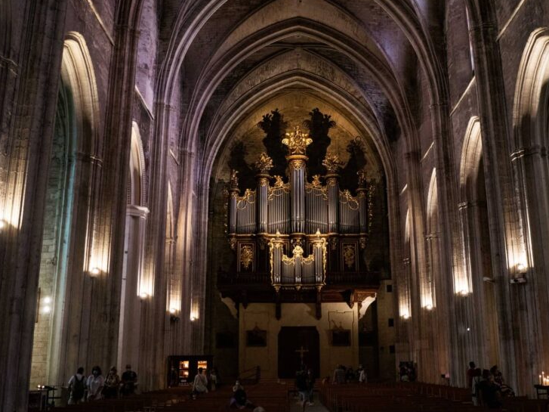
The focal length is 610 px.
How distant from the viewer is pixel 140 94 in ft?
69.8

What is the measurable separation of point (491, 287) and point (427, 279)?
3679mm

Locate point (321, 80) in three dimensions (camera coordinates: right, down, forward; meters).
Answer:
(2.72, -7.27, 34.92)

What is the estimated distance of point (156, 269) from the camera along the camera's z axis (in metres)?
22.2

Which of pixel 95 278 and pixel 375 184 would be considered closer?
pixel 95 278

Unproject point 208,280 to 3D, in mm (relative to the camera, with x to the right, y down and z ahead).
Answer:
(-3882, 4378, 36213)

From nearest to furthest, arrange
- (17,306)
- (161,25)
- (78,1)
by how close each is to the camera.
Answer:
(17,306)
(78,1)
(161,25)

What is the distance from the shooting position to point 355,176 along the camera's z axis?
37496 millimetres

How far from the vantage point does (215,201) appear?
37.8 m

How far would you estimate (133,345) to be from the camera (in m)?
21.2

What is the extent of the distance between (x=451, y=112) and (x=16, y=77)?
1620 cm

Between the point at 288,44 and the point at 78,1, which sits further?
the point at 288,44

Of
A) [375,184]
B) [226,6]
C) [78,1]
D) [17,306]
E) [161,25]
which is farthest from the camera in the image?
[375,184]

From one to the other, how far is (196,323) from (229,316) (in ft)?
13.0

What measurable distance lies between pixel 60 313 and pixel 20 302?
692 cm

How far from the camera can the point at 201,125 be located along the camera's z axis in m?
34.5

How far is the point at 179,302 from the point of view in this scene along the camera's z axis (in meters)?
27.5

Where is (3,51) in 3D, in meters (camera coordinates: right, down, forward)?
(-4.90, -2.81, 11.10)

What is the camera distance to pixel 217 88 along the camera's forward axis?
3413 cm

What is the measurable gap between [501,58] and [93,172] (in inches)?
471

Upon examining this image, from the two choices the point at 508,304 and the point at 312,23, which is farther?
the point at 312,23

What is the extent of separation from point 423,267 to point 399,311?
6.05 meters

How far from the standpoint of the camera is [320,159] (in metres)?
37.8
